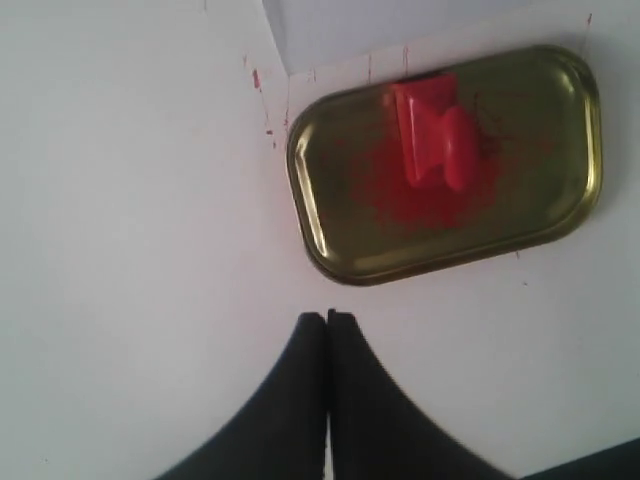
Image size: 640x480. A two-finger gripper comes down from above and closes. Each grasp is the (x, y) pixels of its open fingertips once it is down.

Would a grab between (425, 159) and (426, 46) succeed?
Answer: No

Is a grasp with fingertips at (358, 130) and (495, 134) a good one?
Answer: Yes

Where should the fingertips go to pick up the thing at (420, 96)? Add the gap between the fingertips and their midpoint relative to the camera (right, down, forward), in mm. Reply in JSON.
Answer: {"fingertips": [[378, 140], [481, 127]], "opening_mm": 42, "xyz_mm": [45, -34, 199]}

